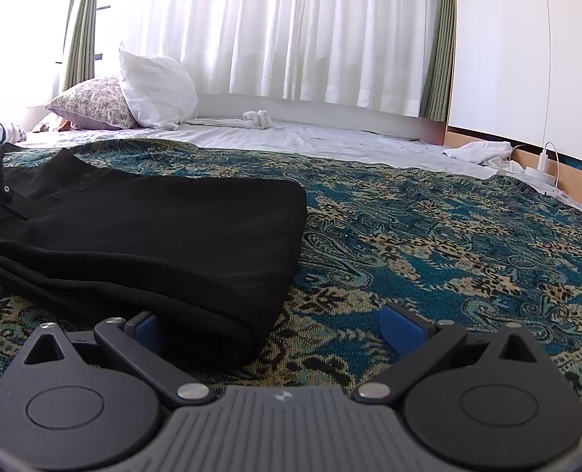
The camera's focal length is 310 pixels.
Which of these is closer to the viewer: the spot at pixel (408, 175) or the spot at pixel (368, 128)?
spot at pixel (408, 175)
Compare the depth of the spot at pixel (114, 14) and the spot at pixel (213, 218); which is closer to the camera?
spot at pixel (213, 218)
the depth at the spot at pixel (476, 13)? In millimeters, please.
1088
Distance between the spot at pixel (114, 14) and the spot at pixel (476, 13) please
In millimeters, please.
2077
Given 380 millimeters, is the spot at pixel (360, 333) nearer the camera than that? Write 1 for yes and 0 for no.
1
